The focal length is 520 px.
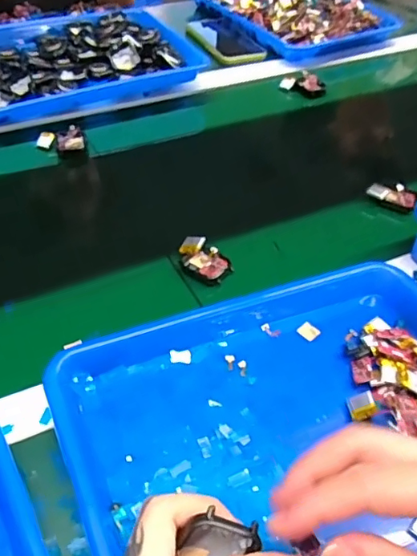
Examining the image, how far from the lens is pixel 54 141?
2.084ft

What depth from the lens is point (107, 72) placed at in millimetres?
719

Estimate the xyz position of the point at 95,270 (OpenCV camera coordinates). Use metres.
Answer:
(-0.268, -0.016, 1.218)

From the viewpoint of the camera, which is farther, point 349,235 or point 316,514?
point 349,235

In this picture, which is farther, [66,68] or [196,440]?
[66,68]

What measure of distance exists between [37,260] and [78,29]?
0.545 meters

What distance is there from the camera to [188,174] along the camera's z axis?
3.770 ft

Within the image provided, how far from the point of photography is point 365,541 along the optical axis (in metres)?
0.215

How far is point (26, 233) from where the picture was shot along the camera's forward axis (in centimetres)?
116.3

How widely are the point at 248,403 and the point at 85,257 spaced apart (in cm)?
88.0

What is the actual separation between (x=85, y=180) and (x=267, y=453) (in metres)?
0.874

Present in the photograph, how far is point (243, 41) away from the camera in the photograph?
0.871m

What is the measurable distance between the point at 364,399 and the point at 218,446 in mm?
118

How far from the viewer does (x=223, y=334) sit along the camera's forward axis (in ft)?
1.454

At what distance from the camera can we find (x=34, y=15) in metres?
0.840

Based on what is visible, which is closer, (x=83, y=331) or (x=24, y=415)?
(x=24, y=415)

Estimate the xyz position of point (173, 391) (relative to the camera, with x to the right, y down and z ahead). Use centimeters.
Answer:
(-2.7, 8.8, 39.3)

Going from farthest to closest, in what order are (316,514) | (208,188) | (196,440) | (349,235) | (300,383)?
(208,188) → (349,235) → (300,383) → (196,440) → (316,514)

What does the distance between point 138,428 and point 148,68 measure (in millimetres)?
536

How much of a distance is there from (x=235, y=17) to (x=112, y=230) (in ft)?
1.666

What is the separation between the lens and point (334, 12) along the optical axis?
87.6cm

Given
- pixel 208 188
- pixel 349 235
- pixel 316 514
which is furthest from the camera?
pixel 208 188

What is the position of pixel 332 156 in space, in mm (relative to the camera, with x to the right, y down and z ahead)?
(304, -297, 1323)
